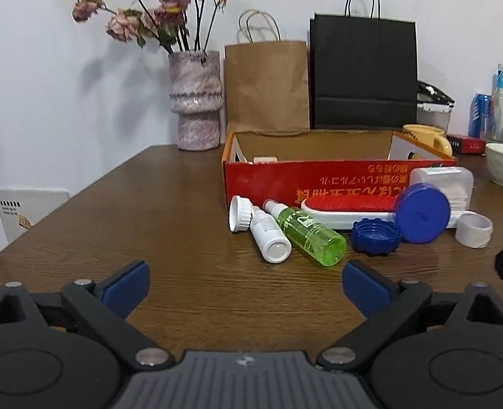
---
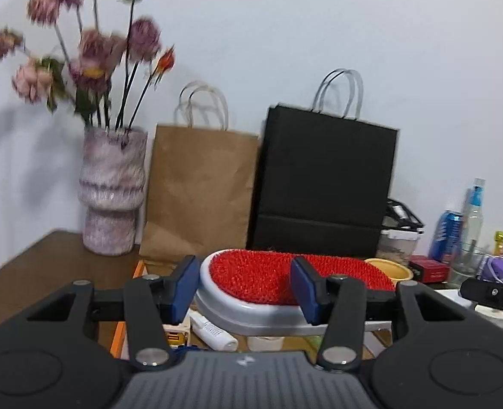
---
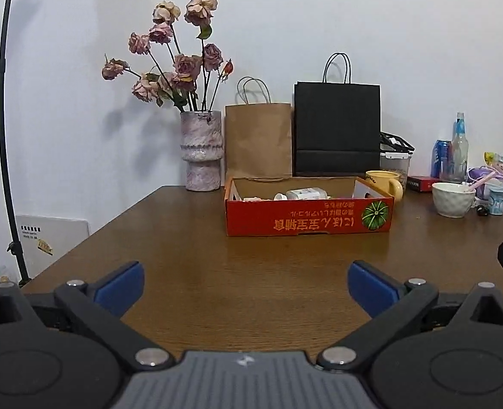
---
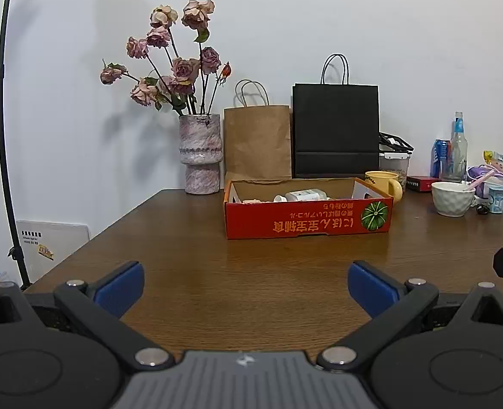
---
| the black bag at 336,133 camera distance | 87.9 centimeters |
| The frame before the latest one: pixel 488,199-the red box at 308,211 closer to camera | the red box at 308,211 |
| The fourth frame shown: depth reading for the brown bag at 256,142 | 94.8 centimeters |
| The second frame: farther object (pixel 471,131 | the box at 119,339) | pixel 471,131 |
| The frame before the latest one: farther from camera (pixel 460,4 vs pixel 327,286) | pixel 460,4 |
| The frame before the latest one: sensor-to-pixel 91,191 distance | 110.3 centimeters |
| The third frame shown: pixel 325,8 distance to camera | 87.9 centimeters |
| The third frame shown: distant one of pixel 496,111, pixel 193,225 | pixel 496,111 |
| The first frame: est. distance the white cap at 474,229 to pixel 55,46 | 111.1 centimeters |
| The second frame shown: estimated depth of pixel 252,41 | 60.4 centimeters |
